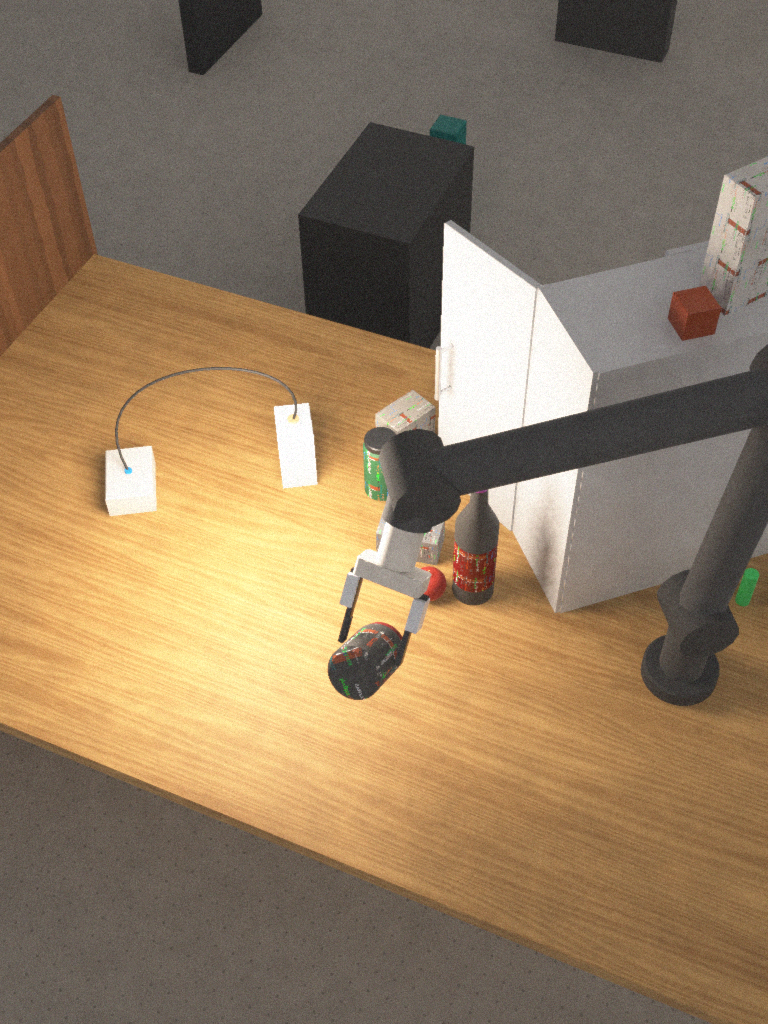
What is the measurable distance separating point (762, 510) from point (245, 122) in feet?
10.92

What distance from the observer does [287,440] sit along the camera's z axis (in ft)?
7.66

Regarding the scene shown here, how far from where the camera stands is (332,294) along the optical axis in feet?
11.65

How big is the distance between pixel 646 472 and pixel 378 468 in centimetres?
54.5

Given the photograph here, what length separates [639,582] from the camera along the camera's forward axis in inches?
88.45

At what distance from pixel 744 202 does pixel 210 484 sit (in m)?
1.17

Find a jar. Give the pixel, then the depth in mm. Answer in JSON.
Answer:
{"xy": [365, 661], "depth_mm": 1834}

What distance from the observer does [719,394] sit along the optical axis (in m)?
1.64

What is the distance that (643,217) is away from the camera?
418.7 centimetres

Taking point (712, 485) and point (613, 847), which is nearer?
point (613, 847)

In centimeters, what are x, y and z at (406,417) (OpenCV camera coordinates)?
(4.2, -17.8, 235.0)

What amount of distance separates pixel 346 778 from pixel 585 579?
542 millimetres

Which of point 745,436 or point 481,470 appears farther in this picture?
point 745,436

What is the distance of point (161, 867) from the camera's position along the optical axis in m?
2.73

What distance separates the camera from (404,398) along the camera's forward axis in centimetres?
238.3

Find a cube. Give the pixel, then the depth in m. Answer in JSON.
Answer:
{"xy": [694, 313], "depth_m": 1.787}

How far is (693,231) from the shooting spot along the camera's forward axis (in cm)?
413.5

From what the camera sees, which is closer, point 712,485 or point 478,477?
point 478,477

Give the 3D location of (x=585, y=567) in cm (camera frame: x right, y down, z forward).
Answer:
(34.8, 9.6, 215.1)
